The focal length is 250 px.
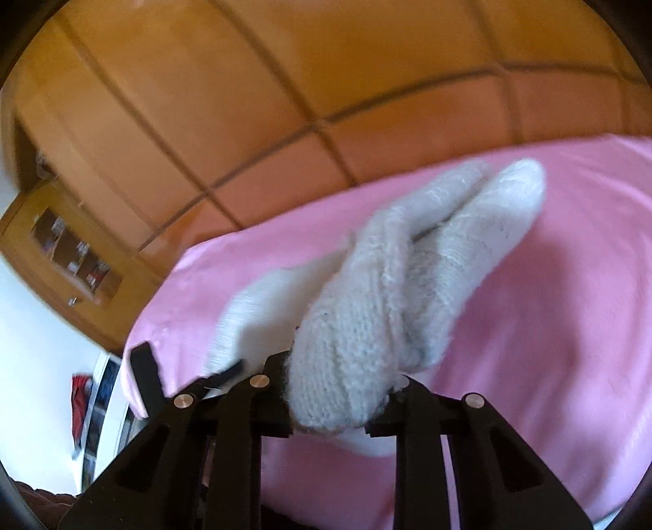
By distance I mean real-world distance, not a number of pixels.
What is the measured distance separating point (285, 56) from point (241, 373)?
53.0 centimetres

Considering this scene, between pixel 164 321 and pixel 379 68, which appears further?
pixel 164 321

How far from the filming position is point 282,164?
0.54m

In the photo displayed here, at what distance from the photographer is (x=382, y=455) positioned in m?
0.19

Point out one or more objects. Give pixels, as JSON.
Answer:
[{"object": "pink blanket", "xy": [549, 326]}, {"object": "sweater", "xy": [407, 265]}, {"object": "wooden cabinet", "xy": [61, 244]}]

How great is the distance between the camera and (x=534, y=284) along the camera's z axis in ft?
0.69

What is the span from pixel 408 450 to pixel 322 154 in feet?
1.76

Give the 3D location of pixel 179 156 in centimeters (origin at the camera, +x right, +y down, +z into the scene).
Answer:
(-39.6, -31.5, 55.4)

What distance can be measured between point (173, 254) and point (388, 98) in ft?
3.30

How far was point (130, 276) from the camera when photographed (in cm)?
208.3

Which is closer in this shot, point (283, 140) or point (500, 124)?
point (500, 124)

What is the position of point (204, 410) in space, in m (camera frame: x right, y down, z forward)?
(-0.042, 0.049, 0.071)

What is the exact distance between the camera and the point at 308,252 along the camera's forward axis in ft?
1.53

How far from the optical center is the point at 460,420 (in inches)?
2.52

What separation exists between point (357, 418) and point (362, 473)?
0.19 m

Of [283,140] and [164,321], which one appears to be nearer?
[283,140]

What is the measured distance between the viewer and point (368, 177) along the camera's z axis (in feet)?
1.71

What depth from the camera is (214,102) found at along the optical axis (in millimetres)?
426
